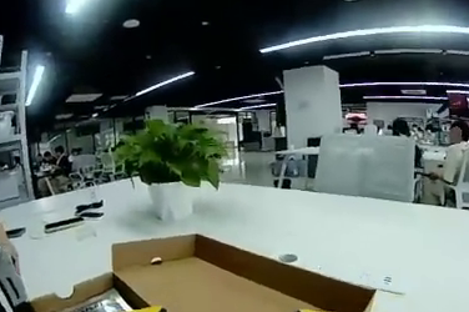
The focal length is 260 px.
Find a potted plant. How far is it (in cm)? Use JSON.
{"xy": [174, 157], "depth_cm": 77.2}
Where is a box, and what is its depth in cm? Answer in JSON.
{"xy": [230, 298], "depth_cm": 29.6}
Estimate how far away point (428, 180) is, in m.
2.213
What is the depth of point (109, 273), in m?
0.330
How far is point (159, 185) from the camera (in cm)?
79.8
